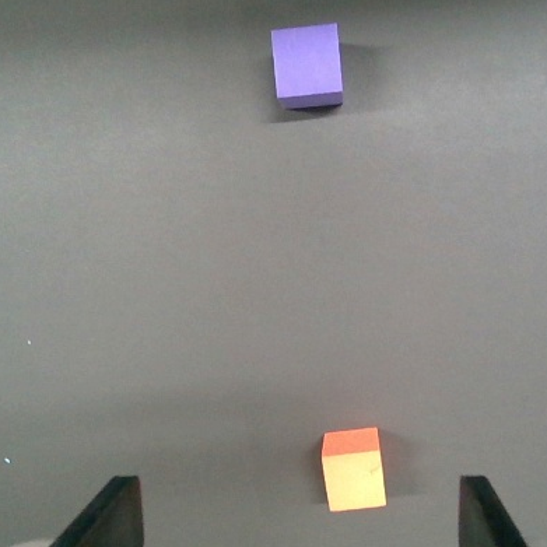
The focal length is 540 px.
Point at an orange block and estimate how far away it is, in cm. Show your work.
Position in the image: (351, 452)
Edge pixels: (348, 430), (357, 507)
Size in the image = √((357 - 348)² + (507 - 430)²) = 78 px
Physical size ≈ 8.2 cm
Distance from the camera = focal length × physical size / size in the image = 540 × 8.2 / 78 = 56.8 cm
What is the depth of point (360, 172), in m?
0.56
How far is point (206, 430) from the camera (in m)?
0.62
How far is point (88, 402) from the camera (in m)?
0.63
